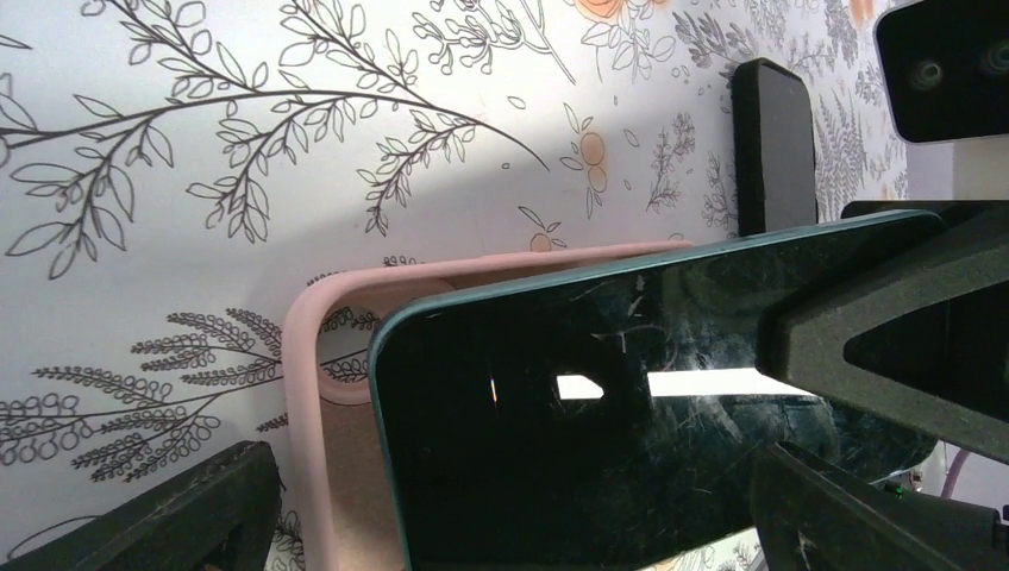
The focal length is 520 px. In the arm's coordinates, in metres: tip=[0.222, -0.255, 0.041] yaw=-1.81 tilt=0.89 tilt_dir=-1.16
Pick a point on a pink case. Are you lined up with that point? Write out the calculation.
Pink case: at (345, 506)
Going straight down, the gripper lands at: (495, 463)
Offset right in the picture ≈ -0.017 m
Offset up in the picture ≈ -0.012 m
Picture right, in the arm's axes = (cos(yaw), sin(yaw)) = (cos(-1.81), sin(-1.81)) = (-0.237, -0.972)
Picture up, in the arm's axes = (-sin(yaw), cos(yaw)) = (0.972, -0.237)
Move = offset right · picture right + offset up · picture up = -0.017 · (-0.237, -0.972) + (-0.012) · (0.972, -0.237) = (-0.008, 0.019) m
Goal = tip + move = (0.222, -0.255) + (-0.008, 0.019) = (0.214, -0.236) m
Distance to move = √((-0.008)² + 0.019²) = 0.021 m
Lined up (within 0.02 m)? 0.021 ≥ 0.02, so no
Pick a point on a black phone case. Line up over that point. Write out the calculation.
Black phone case: at (751, 190)
Going straight down, the gripper lands at: (495, 463)
Offset right in the picture ≈ 0.179 m
Offset up in the picture ≈ 0.084 m
Picture right, in the arm's axes = (cos(yaw), sin(yaw)) = (cos(-1.81), sin(-1.81)) = (-0.237, -0.972)
Picture up, in the arm's axes = (-sin(yaw), cos(yaw)) = (0.972, -0.237)
Move = offset right · picture right + offset up · picture up = 0.179 · (-0.237, -0.972) + 0.084 · (0.972, -0.237) = (0.039, -0.194) m
Goal = tip + move = (0.222, -0.255) + (0.039, -0.194) = (0.261, -0.449) m
Distance to move = √(0.039² + (-0.194)²) = 0.198 m
Lined up before moving (within 0.02 m)? 0.198 ≥ 0.02, so no
